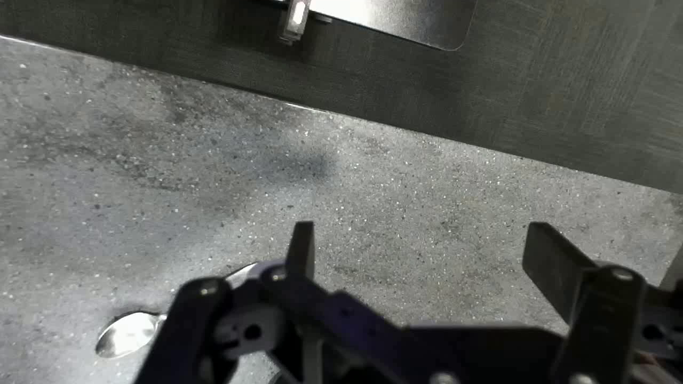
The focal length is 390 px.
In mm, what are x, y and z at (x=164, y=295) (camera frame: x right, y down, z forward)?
(-180, 103, 391)

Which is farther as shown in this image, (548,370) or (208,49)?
(208,49)

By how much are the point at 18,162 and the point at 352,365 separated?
1.185 feet

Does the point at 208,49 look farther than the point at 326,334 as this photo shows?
Yes

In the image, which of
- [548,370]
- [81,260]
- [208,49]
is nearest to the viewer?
[548,370]

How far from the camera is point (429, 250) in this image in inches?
18.06

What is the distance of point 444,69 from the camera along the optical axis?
1.260 m

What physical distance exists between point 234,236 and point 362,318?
321 mm

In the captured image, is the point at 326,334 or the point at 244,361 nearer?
the point at 326,334

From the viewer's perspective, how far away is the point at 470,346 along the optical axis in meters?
0.089

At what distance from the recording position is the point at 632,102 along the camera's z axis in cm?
149.9

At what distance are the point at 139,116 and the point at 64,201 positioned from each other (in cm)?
9.9

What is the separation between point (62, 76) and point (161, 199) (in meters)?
0.122

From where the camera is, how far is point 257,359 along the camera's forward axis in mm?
450

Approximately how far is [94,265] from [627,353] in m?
0.406

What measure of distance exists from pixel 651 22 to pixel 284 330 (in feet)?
5.966

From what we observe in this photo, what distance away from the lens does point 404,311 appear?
1.580 ft

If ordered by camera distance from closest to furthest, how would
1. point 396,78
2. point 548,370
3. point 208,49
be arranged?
point 548,370 → point 208,49 → point 396,78

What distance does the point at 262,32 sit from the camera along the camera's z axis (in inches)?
42.50

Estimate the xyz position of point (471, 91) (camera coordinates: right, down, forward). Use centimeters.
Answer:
(42.6, -34.0, 131.2)

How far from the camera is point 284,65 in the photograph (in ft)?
3.687

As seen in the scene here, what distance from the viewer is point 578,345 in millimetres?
79

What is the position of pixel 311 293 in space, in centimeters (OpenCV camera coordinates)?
(-0.9, 2.7, 10.6)
